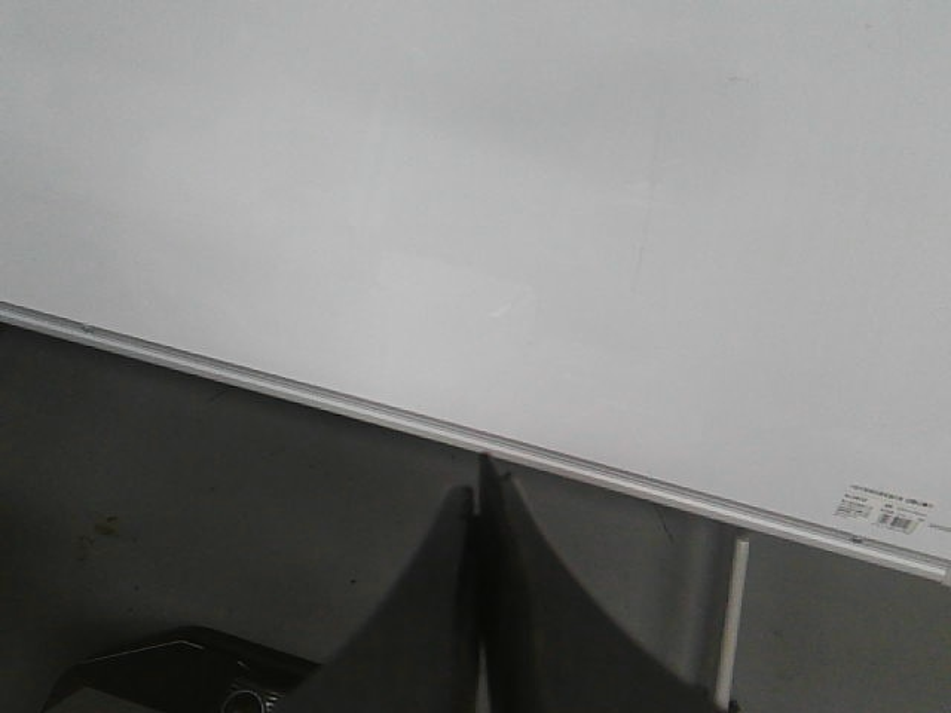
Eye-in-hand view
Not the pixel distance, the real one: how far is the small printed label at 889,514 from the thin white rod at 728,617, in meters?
0.613 meters.

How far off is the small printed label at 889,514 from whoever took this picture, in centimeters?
43.5 centimeters.

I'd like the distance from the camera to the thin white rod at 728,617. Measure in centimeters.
97.9 centimeters.

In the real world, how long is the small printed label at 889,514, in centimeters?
4.8 centimeters.

